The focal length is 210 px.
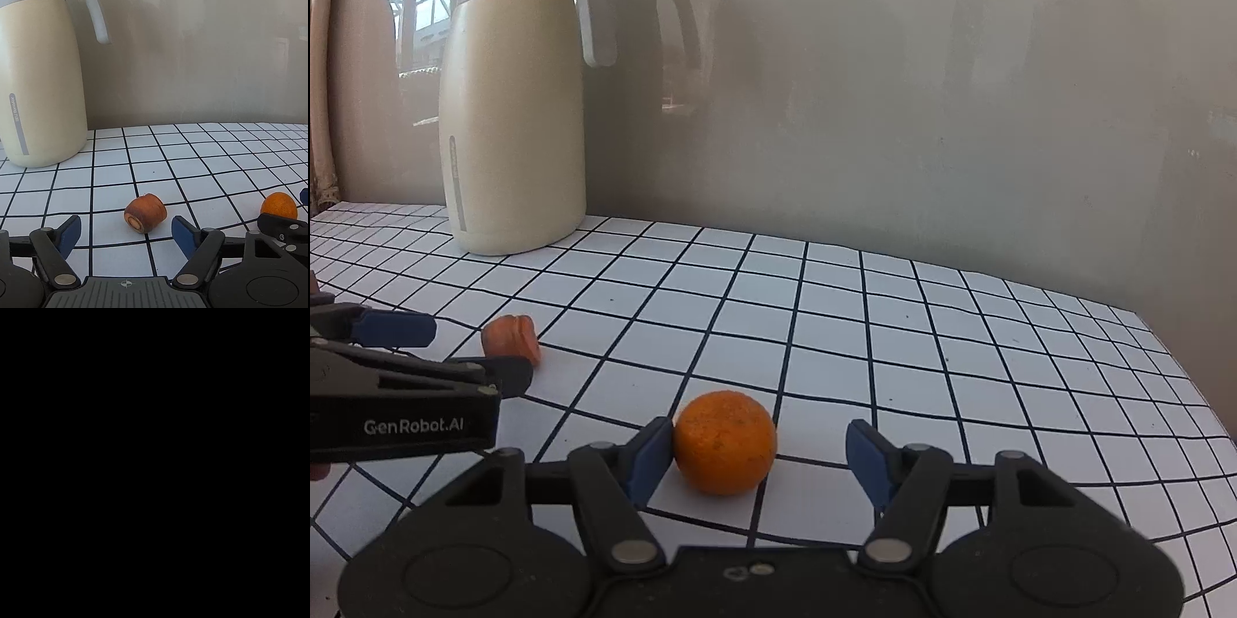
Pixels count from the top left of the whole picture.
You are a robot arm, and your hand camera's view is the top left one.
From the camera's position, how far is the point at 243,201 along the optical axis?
0.679 feet

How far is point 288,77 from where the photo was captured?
415 millimetres

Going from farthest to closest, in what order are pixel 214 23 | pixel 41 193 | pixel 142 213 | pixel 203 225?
pixel 214 23 > pixel 41 193 > pixel 203 225 > pixel 142 213

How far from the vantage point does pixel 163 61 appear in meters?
0.351

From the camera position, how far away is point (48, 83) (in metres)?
0.206

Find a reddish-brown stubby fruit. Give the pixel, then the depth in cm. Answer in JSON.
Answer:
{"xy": [145, 213], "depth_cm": 15.7}

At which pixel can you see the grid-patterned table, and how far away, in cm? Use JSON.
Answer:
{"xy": [182, 155], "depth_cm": 28.6}

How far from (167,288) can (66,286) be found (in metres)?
0.032

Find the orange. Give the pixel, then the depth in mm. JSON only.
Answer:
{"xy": [279, 205], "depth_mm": 158}

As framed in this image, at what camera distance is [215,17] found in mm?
326

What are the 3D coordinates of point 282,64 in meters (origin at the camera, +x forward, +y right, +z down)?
(0.396, 0.314, -0.216)

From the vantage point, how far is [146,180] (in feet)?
0.767

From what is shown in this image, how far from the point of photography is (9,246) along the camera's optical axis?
6.5 cm

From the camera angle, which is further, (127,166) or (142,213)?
(127,166)

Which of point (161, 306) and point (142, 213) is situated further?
point (142, 213)

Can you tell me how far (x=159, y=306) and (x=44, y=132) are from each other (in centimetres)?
23.2

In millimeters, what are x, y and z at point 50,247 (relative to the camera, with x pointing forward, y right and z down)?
(73, -43, 39)

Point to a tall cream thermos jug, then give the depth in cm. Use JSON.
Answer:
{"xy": [38, 88], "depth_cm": 20.1}

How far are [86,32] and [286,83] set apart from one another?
45.8cm

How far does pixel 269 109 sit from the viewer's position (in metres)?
0.446

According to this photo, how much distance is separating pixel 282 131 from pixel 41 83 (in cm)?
45.1
